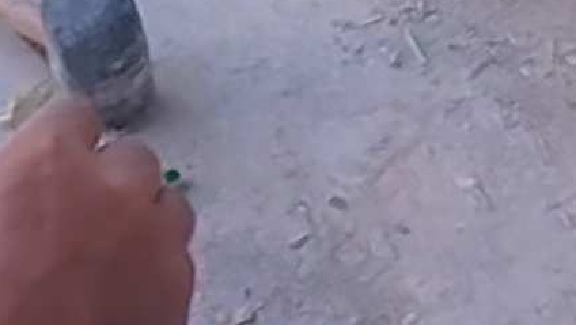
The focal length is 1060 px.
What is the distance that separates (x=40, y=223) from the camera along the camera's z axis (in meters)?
0.29

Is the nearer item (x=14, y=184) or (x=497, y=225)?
(x=14, y=184)

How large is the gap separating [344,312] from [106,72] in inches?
8.02

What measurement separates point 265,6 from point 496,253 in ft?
0.82

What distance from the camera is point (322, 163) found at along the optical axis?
27.32 inches

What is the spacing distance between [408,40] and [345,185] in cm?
13.3

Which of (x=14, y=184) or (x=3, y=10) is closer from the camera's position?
(x=14, y=184)

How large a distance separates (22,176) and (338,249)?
382 mm

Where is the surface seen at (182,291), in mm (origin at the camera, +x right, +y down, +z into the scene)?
(-32, 39, 320)

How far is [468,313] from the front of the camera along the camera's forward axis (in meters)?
0.64

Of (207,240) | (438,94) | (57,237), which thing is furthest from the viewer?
(438,94)

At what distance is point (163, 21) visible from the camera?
75.4cm

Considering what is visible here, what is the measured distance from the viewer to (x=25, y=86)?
0.72 meters

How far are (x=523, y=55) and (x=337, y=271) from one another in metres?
0.22

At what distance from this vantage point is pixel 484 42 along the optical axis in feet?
2.50

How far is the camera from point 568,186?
0.69m

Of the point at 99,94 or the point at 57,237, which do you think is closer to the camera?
the point at 57,237

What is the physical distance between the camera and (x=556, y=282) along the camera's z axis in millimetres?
649

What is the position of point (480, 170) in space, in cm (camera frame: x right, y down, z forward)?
(12.3, 0.6, 69.3)

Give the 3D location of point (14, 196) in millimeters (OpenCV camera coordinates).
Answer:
(-76, 9, 290)

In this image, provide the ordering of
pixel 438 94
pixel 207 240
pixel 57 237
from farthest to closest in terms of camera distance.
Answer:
pixel 438 94
pixel 207 240
pixel 57 237

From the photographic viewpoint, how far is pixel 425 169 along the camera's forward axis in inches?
27.31
